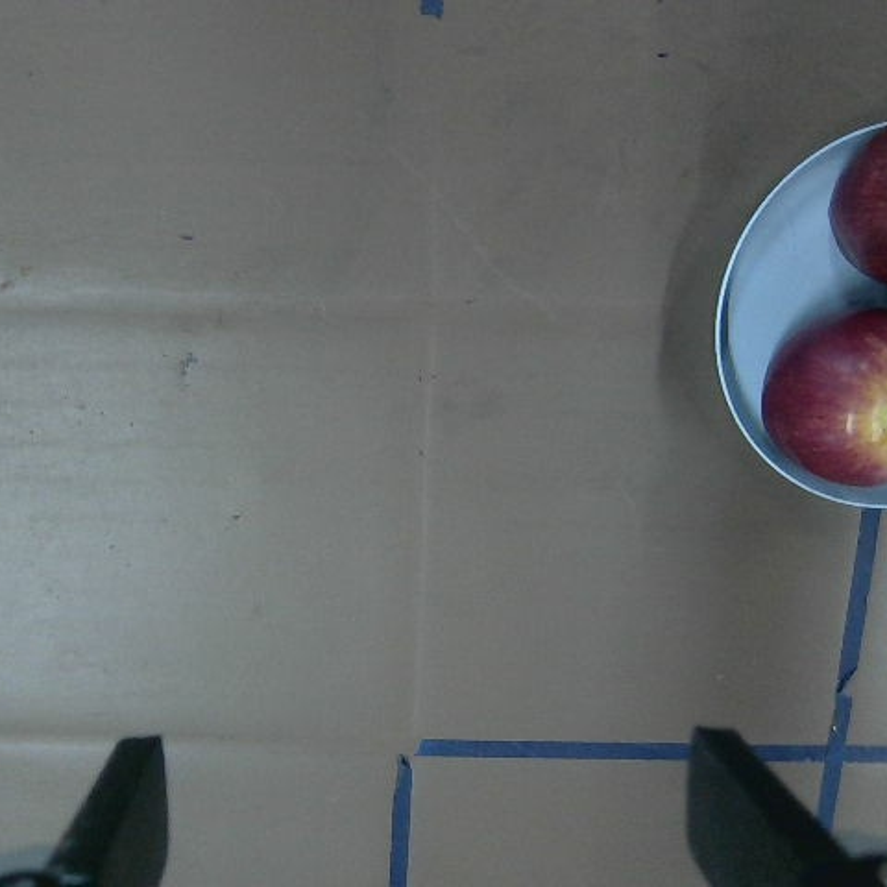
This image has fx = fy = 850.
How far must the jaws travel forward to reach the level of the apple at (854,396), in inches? around 8.1 inches
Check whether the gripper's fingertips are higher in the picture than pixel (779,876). yes
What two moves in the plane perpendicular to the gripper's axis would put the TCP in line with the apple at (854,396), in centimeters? 19.7 centimeters right and 5.9 centimeters up
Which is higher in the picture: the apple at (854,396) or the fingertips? the apple at (854,396)
